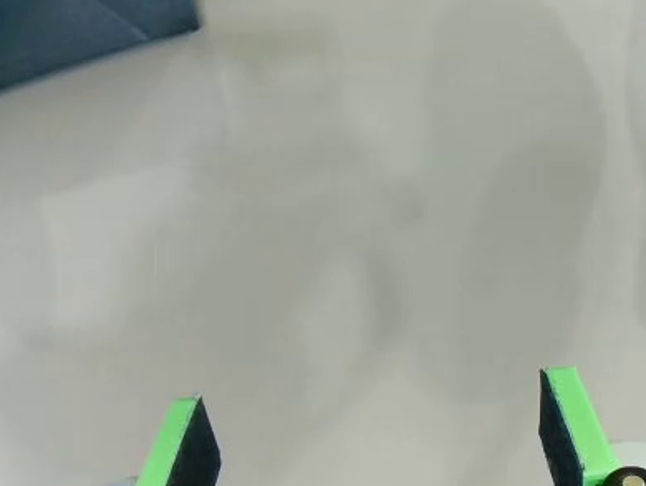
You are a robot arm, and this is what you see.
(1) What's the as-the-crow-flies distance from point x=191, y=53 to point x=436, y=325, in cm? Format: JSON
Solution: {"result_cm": 24.2}
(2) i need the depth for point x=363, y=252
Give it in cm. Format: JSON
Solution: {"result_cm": 39.1}
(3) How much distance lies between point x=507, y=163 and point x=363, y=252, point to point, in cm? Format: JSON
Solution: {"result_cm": 11.6}
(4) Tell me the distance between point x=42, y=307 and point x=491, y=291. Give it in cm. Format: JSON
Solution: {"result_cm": 30.7}
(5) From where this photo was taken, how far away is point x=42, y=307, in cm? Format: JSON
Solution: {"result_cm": 36.8}
